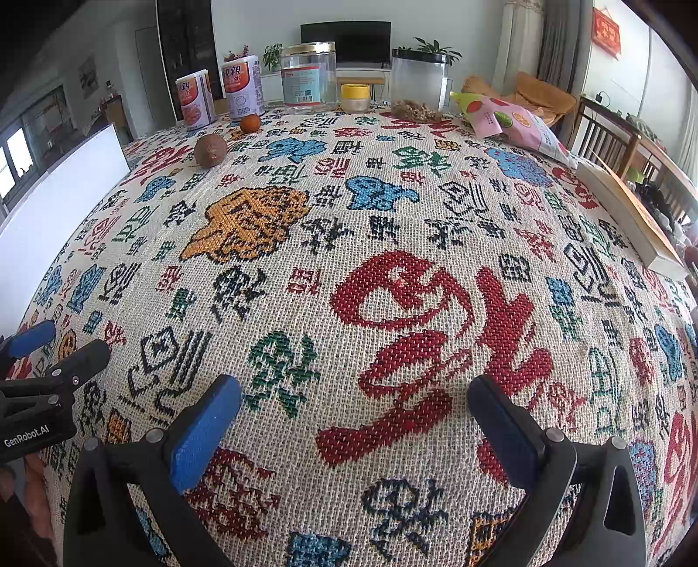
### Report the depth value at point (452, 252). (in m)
0.154 meters

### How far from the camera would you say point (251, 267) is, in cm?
14.9 centimeters

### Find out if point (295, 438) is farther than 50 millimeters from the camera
Yes

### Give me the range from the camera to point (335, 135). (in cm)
27.4 centimeters

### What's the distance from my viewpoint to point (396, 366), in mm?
114 millimeters

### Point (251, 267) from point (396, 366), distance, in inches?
3.9 inches

